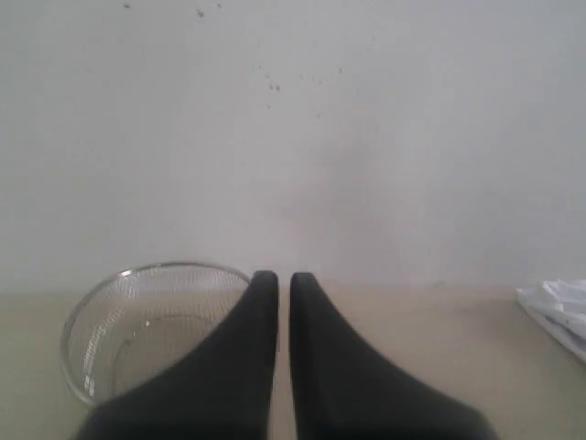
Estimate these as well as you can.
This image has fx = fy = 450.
lens-to-desk @ (439, 340) distance (inches) ... 23.3
point (477, 379) distance from lens (inches) ... 20.3
point (551, 16) z-depth (inches) ... 24.3
the T-shirt @ (560, 307) camera depth (inches) ... 24.2
